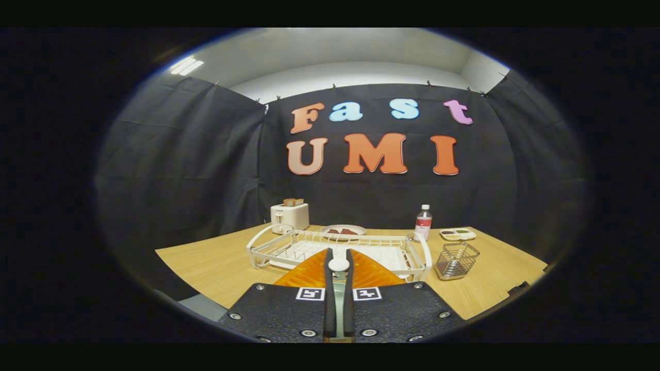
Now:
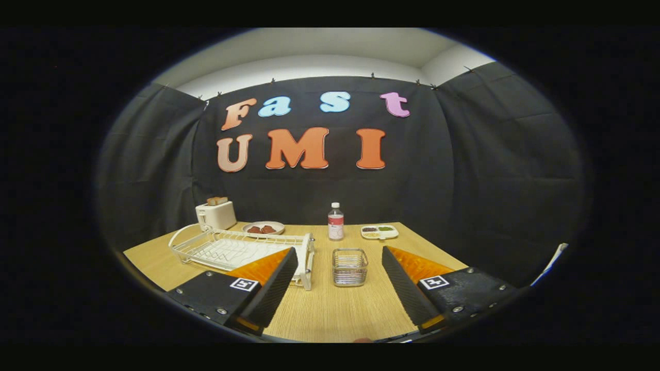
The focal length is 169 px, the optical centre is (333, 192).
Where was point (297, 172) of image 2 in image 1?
[376, 176]
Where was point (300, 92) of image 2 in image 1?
[367, 98]
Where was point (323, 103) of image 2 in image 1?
[393, 110]
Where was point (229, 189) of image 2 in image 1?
[298, 192]
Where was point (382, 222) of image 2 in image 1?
[455, 226]
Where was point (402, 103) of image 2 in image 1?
[464, 111]
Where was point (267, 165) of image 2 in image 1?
[345, 168]
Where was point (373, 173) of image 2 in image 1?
[447, 179]
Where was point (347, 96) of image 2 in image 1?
[414, 103]
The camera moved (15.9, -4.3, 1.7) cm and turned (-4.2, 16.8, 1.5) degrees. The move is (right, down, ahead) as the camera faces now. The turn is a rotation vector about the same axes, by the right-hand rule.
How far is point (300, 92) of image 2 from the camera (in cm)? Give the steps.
Match in image 1: (367, 98)
Lens distortion: too large to triangulate
Depth by eye: about 88.2 cm
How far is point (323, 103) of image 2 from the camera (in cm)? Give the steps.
Match in image 1: (393, 110)
Lens distortion: too large to triangulate
Depth by eye: about 87.9 cm
